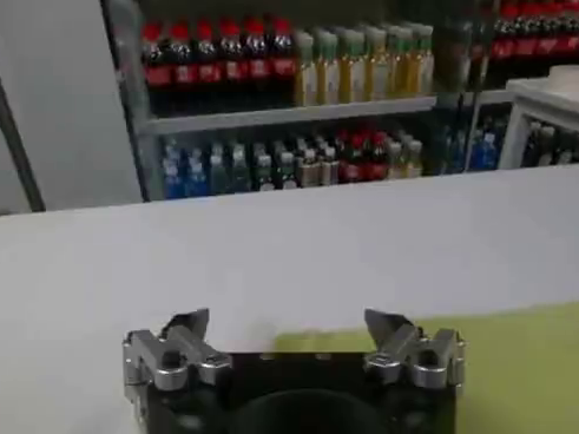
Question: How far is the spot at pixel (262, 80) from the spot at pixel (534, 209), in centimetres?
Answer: 86.8 cm.

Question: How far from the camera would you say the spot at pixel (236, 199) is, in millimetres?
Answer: 480 mm.

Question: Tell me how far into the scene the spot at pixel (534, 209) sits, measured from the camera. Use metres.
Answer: 0.446 m.

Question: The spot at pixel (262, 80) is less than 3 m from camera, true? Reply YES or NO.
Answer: YES.

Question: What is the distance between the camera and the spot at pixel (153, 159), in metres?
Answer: 1.165 m.

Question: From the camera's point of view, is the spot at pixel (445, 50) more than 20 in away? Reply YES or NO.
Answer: YES.

